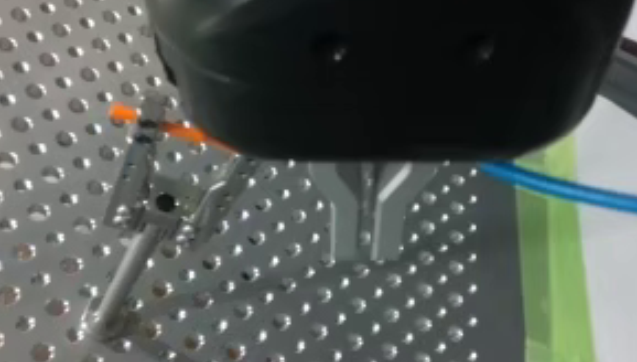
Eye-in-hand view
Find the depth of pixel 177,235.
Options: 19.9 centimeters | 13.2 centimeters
19.9 centimeters
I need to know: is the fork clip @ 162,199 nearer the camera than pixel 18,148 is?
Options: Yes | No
Yes
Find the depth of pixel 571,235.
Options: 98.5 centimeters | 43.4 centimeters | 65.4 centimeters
43.4 centimeters
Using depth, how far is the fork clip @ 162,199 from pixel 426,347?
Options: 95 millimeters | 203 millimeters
203 millimeters
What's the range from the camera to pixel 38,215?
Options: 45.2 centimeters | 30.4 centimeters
30.4 centimeters
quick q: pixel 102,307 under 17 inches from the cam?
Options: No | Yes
Yes
